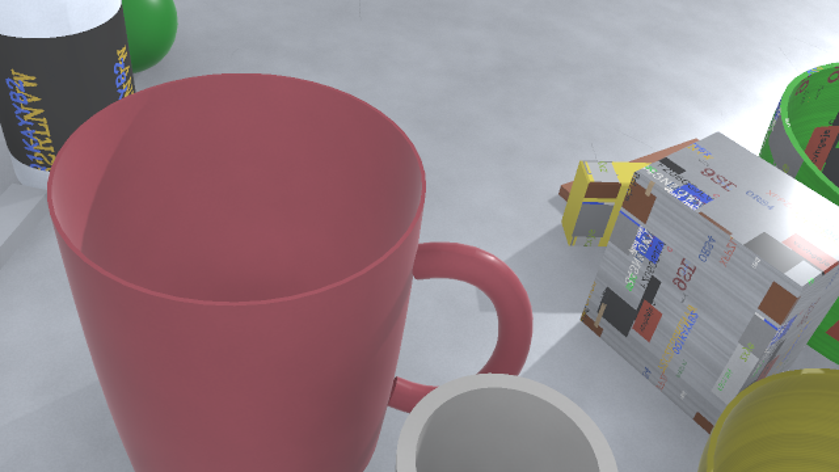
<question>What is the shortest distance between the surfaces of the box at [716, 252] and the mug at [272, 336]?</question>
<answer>7.1 cm</answer>
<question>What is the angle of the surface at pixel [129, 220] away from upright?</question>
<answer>1 degree</answer>
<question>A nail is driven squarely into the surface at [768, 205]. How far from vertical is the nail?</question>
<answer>0 degrees</answer>
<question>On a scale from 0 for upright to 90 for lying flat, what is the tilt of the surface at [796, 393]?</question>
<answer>8 degrees</answer>
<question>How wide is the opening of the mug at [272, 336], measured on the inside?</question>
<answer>9.2 cm</answer>
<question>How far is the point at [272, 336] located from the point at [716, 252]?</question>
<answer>15.3 cm</answer>
